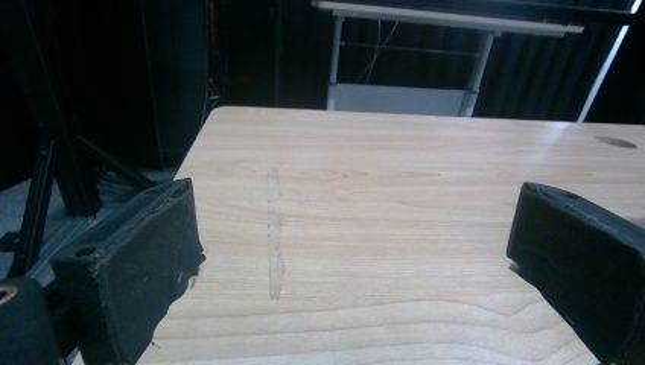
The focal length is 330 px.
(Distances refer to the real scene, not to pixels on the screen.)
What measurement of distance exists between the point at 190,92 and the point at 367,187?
122.5 cm

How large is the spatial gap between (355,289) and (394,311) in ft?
0.08

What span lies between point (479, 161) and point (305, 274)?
254 millimetres

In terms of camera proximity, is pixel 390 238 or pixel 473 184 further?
pixel 473 184

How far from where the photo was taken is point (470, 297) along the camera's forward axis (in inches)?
7.10

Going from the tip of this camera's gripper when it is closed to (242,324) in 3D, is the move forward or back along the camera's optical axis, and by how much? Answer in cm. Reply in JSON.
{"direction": "forward", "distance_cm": 4.1}

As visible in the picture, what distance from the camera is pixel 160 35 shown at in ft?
3.90

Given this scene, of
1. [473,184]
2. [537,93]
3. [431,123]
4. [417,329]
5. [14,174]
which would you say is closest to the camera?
[417,329]

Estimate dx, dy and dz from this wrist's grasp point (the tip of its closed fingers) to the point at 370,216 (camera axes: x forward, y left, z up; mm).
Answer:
(130, -26, -18)

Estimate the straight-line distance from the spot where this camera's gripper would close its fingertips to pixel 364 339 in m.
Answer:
0.08

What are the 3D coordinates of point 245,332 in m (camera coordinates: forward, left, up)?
(0.152, 0.035, -0.069)

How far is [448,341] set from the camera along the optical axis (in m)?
0.15

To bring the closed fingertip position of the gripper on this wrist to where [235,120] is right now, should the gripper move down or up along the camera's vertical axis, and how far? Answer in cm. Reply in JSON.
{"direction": "up", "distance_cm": 8.4}

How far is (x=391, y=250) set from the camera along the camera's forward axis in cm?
21.1

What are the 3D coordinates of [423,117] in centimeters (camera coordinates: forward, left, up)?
(48.2, -14.8, 9.5)

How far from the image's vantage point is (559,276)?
0.249 feet

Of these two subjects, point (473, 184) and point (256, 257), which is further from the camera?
point (473, 184)

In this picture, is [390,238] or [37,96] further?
[37,96]

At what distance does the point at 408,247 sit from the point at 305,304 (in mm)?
83

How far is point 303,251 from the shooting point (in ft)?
0.67

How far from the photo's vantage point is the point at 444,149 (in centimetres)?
37.4

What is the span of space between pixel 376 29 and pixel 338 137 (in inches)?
62.42

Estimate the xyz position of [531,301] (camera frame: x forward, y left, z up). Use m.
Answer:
(0.181, -0.115, -0.066)

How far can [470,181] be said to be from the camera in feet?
1.01

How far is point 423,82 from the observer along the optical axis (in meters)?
1.93

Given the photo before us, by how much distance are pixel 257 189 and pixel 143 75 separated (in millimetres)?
1170

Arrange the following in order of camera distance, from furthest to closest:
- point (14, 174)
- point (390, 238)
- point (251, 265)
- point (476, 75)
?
point (476, 75), point (14, 174), point (390, 238), point (251, 265)
